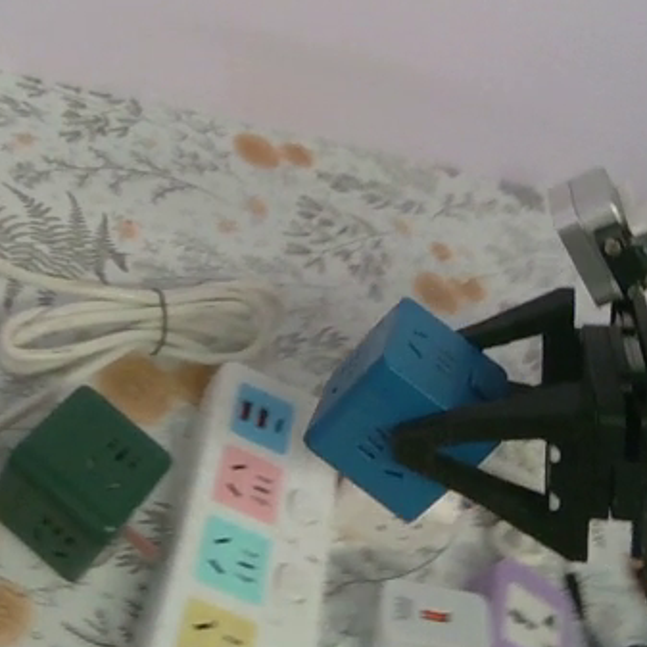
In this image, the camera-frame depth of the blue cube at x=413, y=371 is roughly 33.3 cm.
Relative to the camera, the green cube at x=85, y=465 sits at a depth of 35.9 cm.
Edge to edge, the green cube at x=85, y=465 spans 7.0 cm.
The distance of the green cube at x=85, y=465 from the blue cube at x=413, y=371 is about 14.6 cm.
